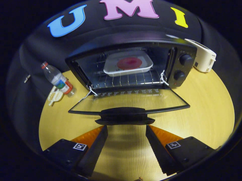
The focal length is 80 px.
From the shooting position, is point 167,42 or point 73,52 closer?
point 167,42

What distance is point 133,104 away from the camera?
256 mm

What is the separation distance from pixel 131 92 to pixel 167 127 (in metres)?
0.175

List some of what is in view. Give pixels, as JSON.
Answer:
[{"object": "clear plastic bottle", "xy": [57, 79]}, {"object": "white boxy appliance", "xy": [204, 58]}, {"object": "wire rack", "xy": [127, 79]}, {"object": "white rectangular tray", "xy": [128, 65]}]

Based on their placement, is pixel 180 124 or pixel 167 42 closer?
pixel 167 42

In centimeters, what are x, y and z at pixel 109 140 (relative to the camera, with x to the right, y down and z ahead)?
(-3.6, 16.4, 19.7)

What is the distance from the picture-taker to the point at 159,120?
8.26 inches

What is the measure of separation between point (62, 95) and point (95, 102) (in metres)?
0.233

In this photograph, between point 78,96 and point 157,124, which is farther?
point 78,96

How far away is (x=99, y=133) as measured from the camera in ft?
0.364

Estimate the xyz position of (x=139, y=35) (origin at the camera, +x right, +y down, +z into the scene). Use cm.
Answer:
(4.4, -16.8, 16.9)

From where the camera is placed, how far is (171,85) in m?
0.229

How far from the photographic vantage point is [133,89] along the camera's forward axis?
0.874 feet

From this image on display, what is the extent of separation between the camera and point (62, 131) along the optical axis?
9.44 inches

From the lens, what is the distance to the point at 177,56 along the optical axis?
5.66 inches

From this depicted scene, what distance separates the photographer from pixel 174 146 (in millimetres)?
50

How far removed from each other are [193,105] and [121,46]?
1.010 ft
